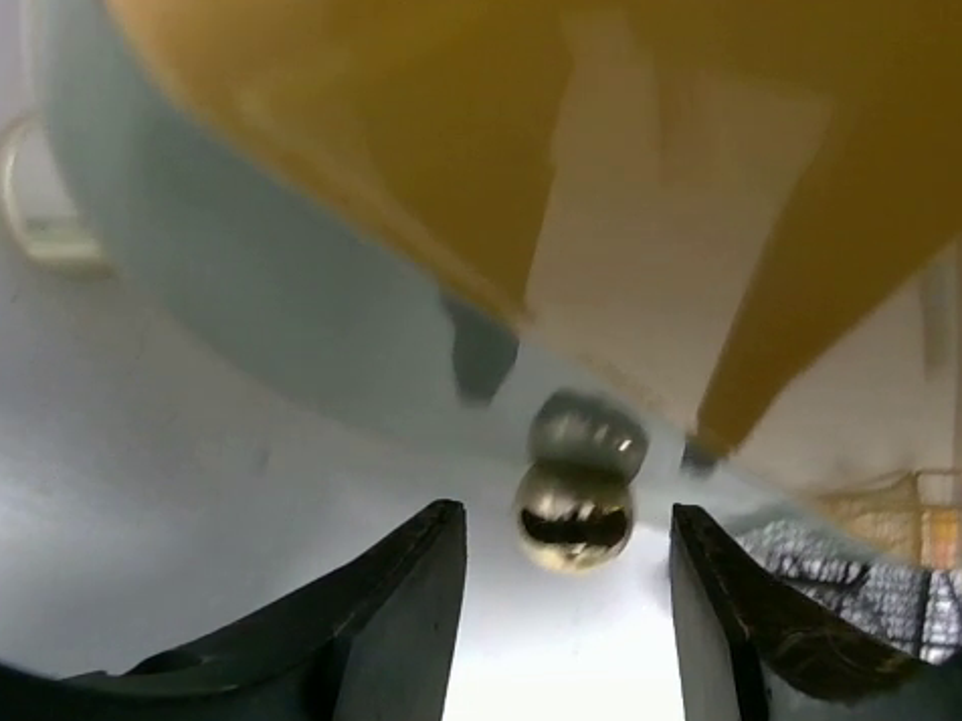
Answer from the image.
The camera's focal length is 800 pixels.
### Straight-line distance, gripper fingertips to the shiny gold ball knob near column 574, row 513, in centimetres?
0.3 centimetres

